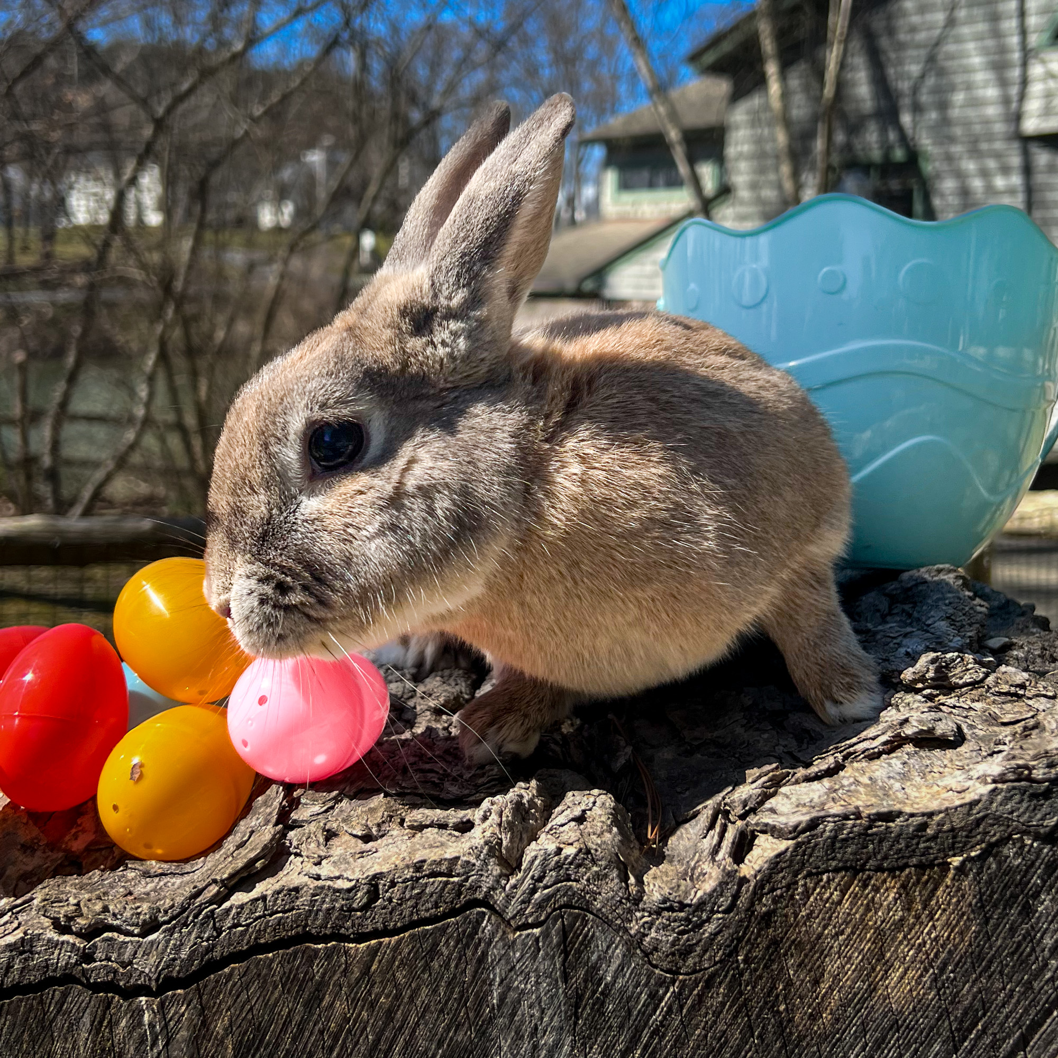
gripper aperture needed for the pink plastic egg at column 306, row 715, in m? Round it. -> 0.04 m, roughly.
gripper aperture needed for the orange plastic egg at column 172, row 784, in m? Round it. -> 0.04 m, roughly.
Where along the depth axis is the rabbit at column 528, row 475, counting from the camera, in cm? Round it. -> 40 cm from the camera.
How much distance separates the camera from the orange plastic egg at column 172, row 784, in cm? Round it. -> Roughly 39 cm from the viewpoint.
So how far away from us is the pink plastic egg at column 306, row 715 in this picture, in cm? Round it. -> I'd say 41 cm.
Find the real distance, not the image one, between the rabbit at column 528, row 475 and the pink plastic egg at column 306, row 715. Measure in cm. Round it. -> Approximately 11 cm.
